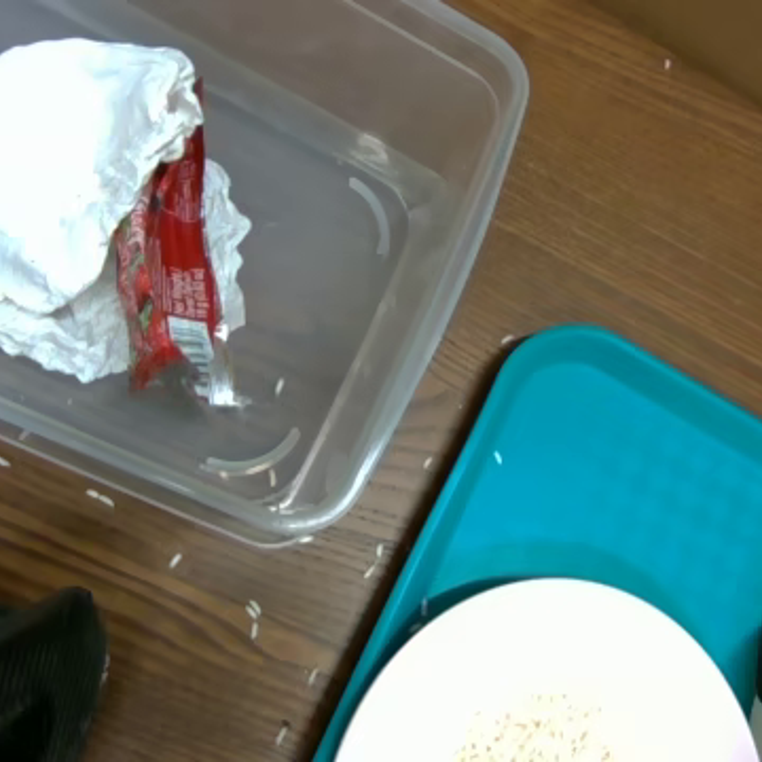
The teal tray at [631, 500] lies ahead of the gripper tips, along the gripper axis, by 199mm.
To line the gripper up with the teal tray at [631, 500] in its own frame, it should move 94mm right and 122mm down.
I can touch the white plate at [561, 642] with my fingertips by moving 54mm right, 153mm down and 141mm forward.
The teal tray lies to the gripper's right.
